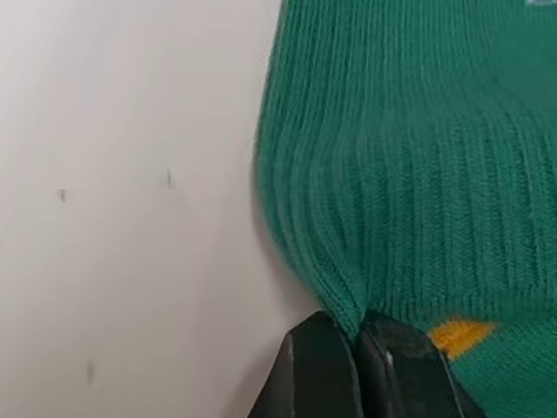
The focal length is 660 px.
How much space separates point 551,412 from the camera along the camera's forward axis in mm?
92

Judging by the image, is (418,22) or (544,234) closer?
(544,234)

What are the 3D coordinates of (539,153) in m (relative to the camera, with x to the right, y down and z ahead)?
(0.038, -0.008, 0.097)

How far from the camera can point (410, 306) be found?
0.09 m

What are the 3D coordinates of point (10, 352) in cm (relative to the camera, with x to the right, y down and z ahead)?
(-3.9, 2.1, 9.6)

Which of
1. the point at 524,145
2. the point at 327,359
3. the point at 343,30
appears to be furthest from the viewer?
the point at 343,30

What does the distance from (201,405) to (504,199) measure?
5.3 centimetres

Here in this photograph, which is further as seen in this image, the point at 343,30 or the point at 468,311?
the point at 343,30

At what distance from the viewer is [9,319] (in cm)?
9.8

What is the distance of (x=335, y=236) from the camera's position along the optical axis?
0.10 m

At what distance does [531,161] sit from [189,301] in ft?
0.18

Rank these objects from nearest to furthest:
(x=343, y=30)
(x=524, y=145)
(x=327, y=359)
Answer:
(x=327, y=359) < (x=524, y=145) < (x=343, y=30)

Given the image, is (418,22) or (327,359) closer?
(327,359)

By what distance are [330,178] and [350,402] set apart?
39mm

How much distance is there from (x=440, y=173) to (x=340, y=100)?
0.082 ft

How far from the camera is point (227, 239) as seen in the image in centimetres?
10.5

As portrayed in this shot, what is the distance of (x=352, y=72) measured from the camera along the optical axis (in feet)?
0.38

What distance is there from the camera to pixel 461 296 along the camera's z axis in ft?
0.30

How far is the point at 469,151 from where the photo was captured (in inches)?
3.85

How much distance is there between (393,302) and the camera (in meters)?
0.09

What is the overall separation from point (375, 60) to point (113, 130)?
1.85 inches

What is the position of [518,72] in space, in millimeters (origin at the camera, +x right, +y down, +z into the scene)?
(43, -24, 120)
